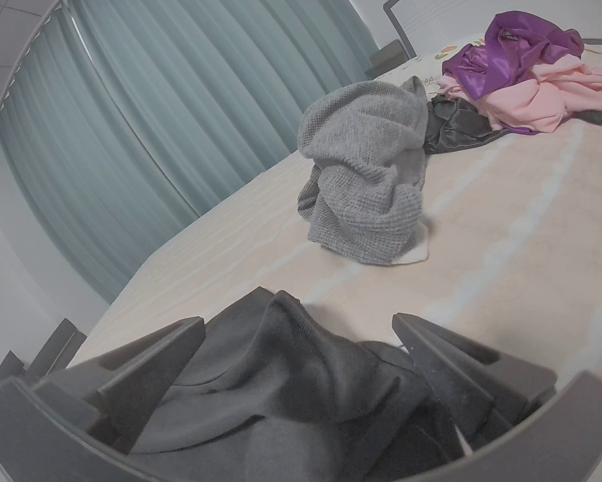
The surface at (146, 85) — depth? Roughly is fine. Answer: Around 91 cm
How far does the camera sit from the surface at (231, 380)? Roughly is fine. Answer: Around 11 cm
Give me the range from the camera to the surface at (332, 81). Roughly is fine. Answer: Around 110 cm
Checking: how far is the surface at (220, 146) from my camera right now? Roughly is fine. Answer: Around 118 cm
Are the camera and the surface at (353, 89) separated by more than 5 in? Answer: Yes
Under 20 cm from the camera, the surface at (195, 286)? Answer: No
